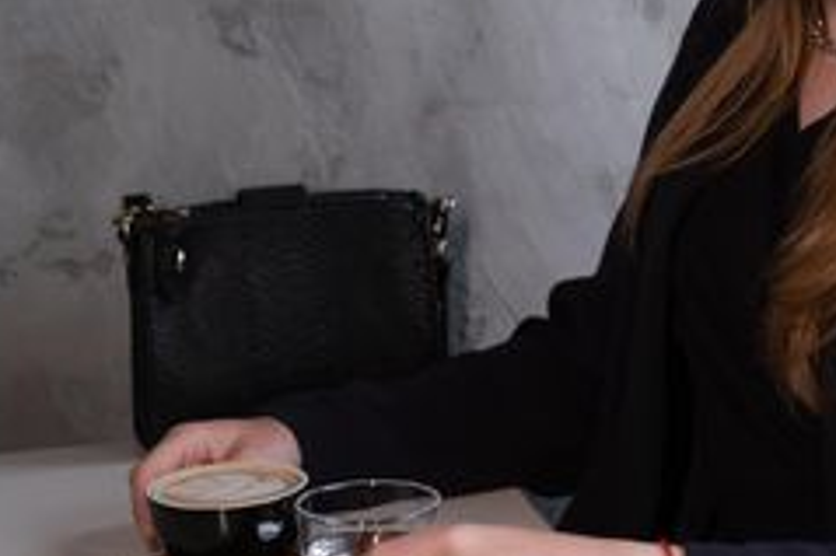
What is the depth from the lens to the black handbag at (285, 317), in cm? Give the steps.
Edge pixels: (129, 315), (452, 315)
True span parallel to the image plane ≈ 23.2 cm
Apparent span = 452 − 129 = 323 px
Focal length ≈ 2020 px
Depth = focal length × true span / apparent span = 2020 × 23.2 / 323 = 145.1 cm
